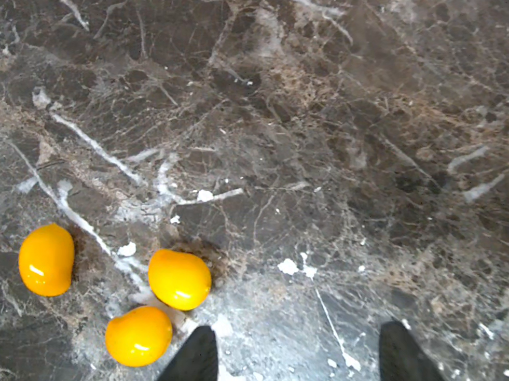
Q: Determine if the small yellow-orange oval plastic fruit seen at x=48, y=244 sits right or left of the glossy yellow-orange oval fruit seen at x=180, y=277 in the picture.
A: left
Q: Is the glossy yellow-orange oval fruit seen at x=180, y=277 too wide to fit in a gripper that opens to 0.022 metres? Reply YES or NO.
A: YES
